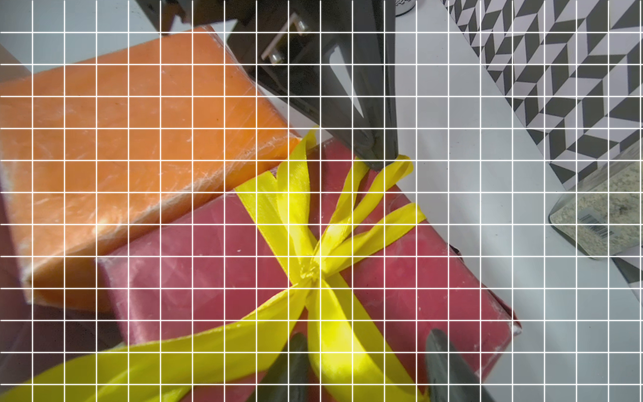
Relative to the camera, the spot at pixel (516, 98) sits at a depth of 28.8 centimetres.
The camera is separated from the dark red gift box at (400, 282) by 10.9 centimetres.
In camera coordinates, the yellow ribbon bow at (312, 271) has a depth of 10.6 centimetres.
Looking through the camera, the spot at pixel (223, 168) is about 13.5 centimetres away.
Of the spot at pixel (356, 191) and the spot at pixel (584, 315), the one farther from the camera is the spot at pixel (584, 315).
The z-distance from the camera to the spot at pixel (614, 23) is 19.2 centimetres.
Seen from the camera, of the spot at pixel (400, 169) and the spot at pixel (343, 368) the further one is the spot at pixel (400, 169).
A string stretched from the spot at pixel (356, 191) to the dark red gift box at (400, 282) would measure 4.7 centimetres.
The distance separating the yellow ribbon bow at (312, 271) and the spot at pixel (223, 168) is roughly 7.1 centimetres.
